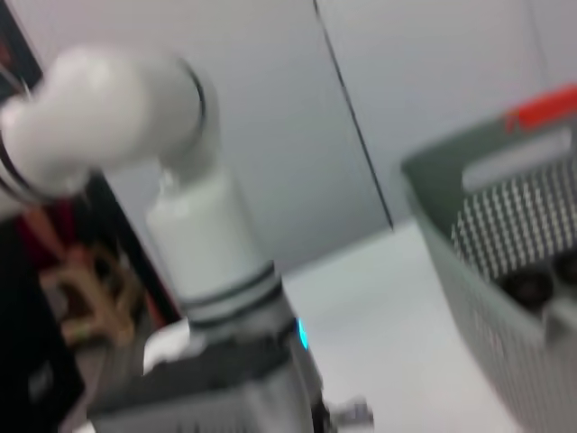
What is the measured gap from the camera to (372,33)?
0.802 m

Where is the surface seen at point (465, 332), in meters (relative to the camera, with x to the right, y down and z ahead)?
(0.156, 0.102, 0.500)

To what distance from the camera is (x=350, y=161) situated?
0.885 meters

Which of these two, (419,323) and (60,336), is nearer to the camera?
(419,323)

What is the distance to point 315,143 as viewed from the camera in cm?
86.7

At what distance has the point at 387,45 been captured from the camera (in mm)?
810

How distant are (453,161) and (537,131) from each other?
8.5 cm

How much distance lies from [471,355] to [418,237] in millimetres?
247

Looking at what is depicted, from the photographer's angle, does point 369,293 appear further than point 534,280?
Yes

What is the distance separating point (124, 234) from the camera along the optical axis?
4.208ft

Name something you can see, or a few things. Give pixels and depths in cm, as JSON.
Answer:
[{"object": "bin", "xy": [504, 271], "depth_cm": 57.4}]

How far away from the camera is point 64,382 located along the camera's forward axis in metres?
0.926

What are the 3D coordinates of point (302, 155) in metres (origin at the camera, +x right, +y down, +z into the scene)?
(0.013, -0.103, 0.871)

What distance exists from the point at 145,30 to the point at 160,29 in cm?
2.1

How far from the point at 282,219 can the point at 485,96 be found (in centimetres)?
37.1

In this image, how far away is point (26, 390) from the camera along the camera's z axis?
0.842 metres

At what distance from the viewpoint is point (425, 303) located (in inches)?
23.28
